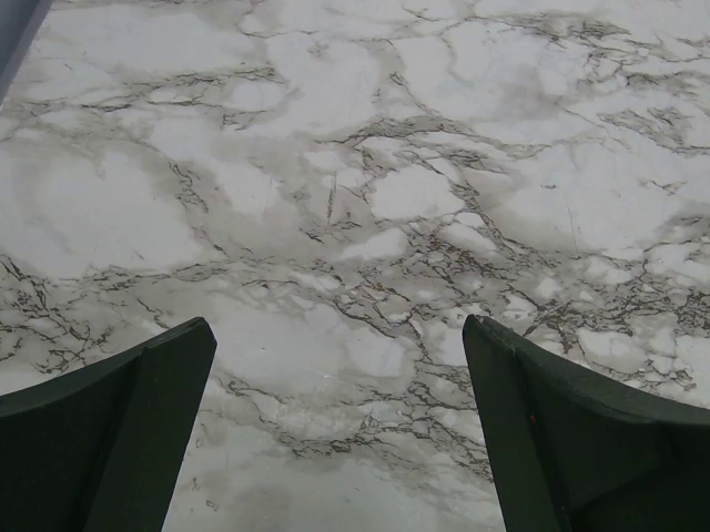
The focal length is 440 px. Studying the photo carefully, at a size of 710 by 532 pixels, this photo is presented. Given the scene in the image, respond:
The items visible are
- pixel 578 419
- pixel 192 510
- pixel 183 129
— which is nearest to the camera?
pixel 578 419

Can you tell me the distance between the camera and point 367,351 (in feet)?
0.763

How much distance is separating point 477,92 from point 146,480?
30.4 cm

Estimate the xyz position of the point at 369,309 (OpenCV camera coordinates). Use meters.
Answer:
(0.006, 0.021, 0.241)

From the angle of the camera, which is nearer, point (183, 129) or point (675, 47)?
point (183, 129)

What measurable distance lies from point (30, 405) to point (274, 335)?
157mm

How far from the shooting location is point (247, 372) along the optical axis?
22.3 cm

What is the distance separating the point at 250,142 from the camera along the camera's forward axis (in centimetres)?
27.6

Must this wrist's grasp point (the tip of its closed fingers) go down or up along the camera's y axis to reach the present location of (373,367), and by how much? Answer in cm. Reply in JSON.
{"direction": "down", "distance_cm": 3.2}

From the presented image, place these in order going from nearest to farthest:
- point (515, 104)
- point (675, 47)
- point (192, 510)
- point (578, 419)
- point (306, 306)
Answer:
point (578, 419), point (192, 510), point (306, 306), point (515, 104), point (675, 47)

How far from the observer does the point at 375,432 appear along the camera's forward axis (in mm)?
218

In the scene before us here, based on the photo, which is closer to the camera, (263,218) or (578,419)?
(578,419)

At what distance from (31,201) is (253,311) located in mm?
147

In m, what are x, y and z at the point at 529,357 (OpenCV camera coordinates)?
(0.040, 0.020, 0.102)

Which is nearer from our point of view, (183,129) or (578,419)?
(578,419)

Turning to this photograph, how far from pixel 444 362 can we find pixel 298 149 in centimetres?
15.9

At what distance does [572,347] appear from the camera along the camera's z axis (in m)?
0.243

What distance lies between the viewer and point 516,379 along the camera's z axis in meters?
0.105

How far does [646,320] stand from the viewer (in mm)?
253

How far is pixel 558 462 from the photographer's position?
83 mm

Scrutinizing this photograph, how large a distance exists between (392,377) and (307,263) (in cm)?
7.9

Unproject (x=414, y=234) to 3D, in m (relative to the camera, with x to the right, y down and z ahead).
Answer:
(0.033, -0.023, 0.261)

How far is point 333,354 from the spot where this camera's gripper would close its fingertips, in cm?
8.5

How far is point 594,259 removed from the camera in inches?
10.46

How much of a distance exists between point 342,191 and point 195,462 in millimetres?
168

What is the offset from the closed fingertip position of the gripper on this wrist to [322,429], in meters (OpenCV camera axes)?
(-0.011, 0.060, 0.067)

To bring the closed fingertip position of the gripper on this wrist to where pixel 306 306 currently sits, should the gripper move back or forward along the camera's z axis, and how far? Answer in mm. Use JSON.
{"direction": "forward", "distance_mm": 90}
